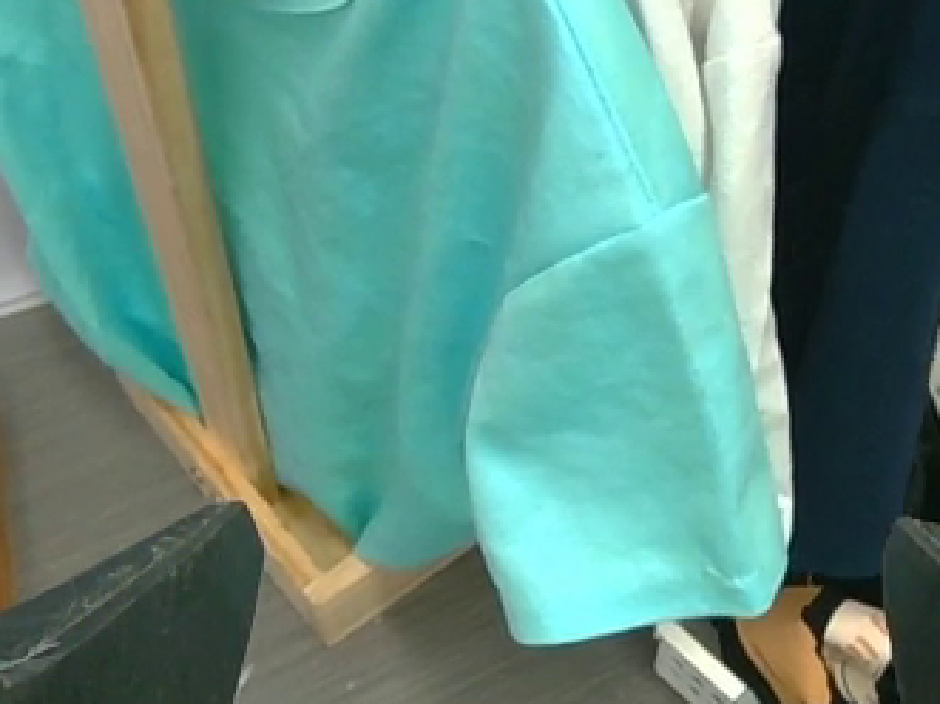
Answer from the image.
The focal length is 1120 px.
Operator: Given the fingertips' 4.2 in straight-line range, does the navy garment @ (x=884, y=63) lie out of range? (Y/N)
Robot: Y
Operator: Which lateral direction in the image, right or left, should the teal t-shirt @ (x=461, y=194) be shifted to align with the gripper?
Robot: Right
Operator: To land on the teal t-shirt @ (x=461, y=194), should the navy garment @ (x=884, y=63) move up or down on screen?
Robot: Down
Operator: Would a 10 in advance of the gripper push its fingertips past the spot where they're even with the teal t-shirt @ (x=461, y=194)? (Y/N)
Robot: Y
